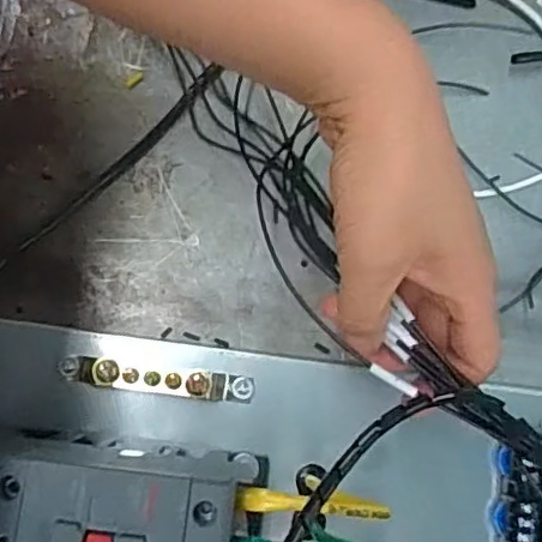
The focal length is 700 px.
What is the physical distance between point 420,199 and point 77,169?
218 millimetres

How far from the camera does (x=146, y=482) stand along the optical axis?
0.262 meters

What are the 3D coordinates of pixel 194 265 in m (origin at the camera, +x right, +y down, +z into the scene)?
(-0.044, -0.003, 0.399)

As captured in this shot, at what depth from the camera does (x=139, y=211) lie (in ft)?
1.318

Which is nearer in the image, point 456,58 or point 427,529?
point 427,529

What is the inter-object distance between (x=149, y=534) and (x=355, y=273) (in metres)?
0.125

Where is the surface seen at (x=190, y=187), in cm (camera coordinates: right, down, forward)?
(-4.8, -4.9, 40.5)

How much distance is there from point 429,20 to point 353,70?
0.199 m

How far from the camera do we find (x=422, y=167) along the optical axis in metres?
0.265

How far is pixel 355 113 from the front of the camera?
26.1 centimetres

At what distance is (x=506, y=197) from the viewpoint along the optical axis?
414 mm

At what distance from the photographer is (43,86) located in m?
0.411

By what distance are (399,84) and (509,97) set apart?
193mm

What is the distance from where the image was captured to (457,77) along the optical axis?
0.425 m

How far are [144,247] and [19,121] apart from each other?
0.107 metres

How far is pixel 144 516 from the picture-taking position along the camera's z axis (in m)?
0.259

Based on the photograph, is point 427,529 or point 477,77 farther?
point 477,77

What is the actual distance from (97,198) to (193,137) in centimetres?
6.7

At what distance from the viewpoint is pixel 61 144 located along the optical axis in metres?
0.403

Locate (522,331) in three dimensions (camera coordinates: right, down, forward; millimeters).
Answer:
(143, 34, 402)
